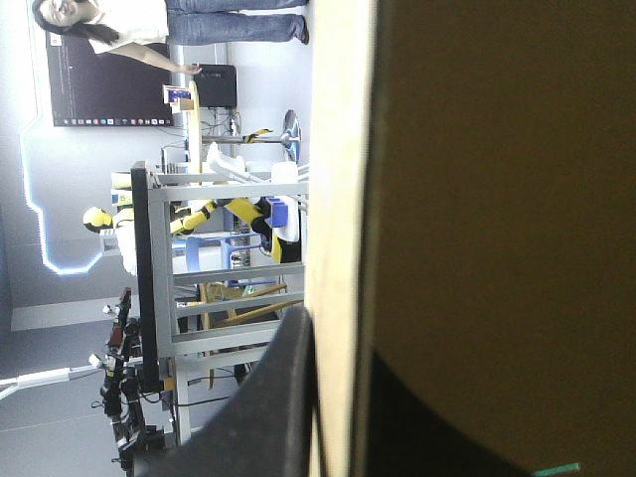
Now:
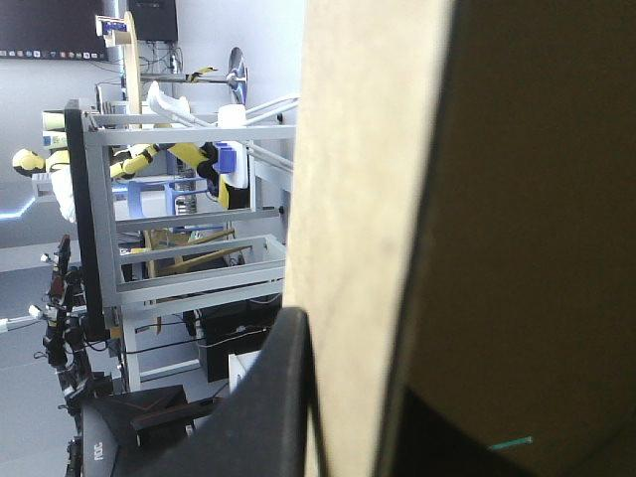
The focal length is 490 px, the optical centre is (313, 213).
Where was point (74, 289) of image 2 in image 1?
[132, 340]
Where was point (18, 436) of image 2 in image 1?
out of view
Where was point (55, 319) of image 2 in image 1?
[113, 369]
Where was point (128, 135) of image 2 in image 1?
[188, 191]
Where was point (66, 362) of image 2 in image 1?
[121, 412]
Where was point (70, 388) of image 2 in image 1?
[123, 439]
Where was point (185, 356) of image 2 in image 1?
hidden
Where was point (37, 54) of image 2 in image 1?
[110, 121]
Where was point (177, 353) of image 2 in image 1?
hidden
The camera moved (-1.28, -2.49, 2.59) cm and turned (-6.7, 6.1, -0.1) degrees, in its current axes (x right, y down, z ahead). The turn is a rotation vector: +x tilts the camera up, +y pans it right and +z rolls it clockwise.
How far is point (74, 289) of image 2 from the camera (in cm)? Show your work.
Same point in image 1: (132, 340)
Lens distortion: small
Without the rotation = (132, 340) rotated by (6.7, -6.1, 0.1) degrees = (75, 284)
Shift in y = 284 - 289 = -5 px, too small to triangulate
Estimated depth ≈ 282.4 cm
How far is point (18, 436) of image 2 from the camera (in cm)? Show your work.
Same point in image 1: out of view, so can't triangulate
Estimated depth ≈ 299.9 cm
